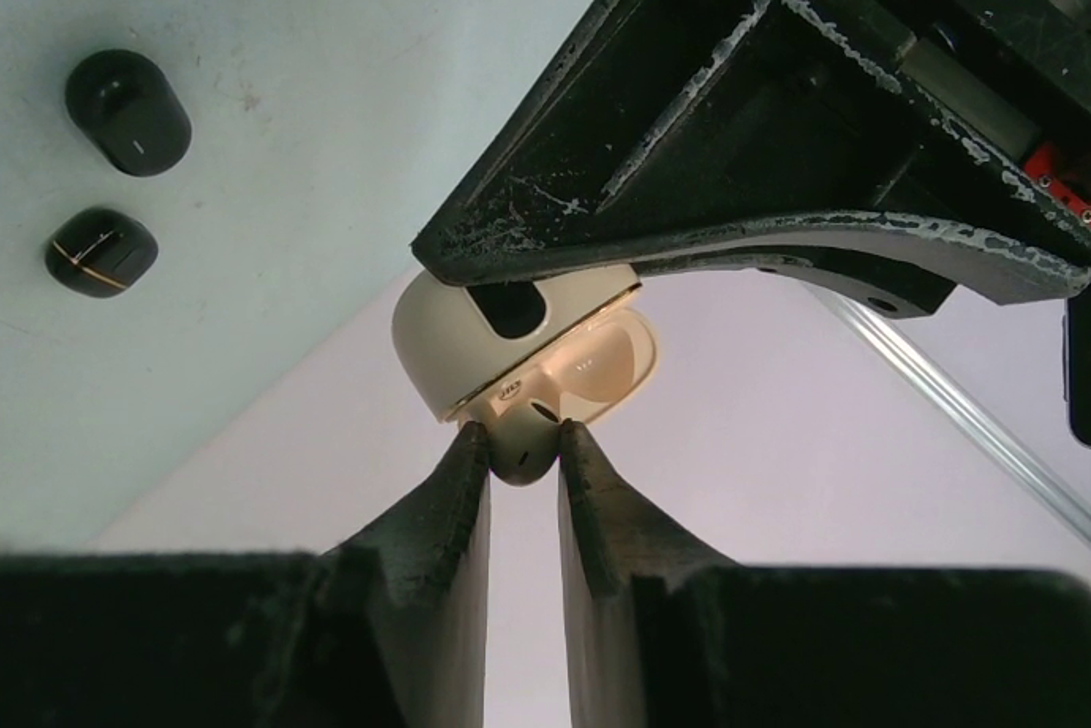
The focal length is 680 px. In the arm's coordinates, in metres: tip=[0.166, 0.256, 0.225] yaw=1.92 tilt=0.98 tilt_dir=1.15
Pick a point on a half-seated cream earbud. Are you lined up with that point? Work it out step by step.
Half-seated cream earbud: at (541, 379)
Going straight down, the gripper lands at: (408, 325)
Gap right in the picture ~ 0.012 m
Gap up in the picture ~ 0.000 m
Picture right, in the arm's axes = (cos(yaw), sin(yaw)) = (cos(1.92), sin(1.92)) = (-0.342, 0.940)
Picture up, in the arm's axes = (-sin(yaw), cos(yaw)) = (-0.940, -0.342)
Move = gap right * picture right + gap up * picture up = 0.012 * (-0.342, 0.940) + 0.000 * (-0.940, -0.342) = (-0.004, 0.011) m
Goal = tip + move = (0.166, 0.256) + (-0.004, 0.011) = (0.162, 0.267) m
Distance to move = sqrt((-0.004)**2 + 0.011**2) = 0.012 m
Lined up (within 0.02 m)? 0.012 < 0.02, so yes
